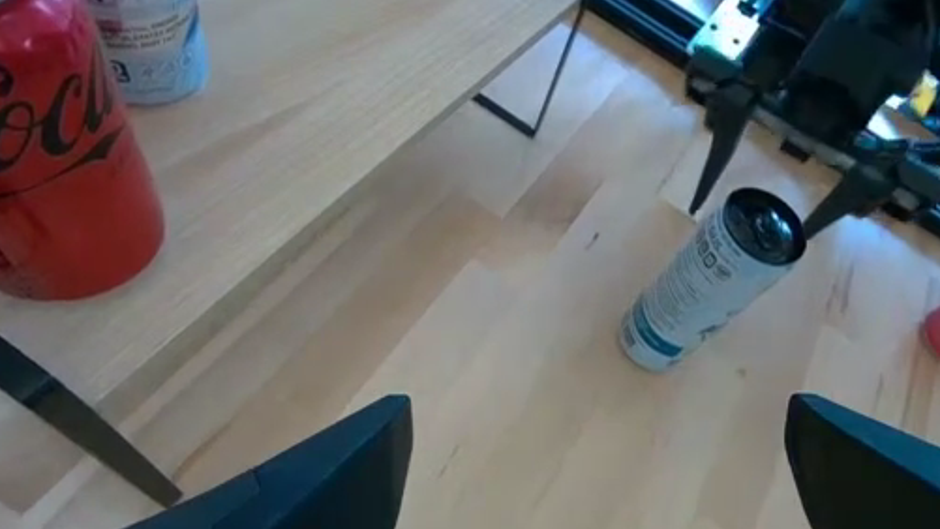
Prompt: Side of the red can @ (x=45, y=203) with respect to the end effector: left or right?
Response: Hmm, left.

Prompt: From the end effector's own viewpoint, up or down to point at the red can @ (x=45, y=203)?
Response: Up, in its own frame.

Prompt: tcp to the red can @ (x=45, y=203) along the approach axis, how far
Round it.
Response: About 0.09 m.

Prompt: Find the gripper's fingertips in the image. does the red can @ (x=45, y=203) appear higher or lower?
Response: The red can @ (x=45, y=203) is higher in the image.

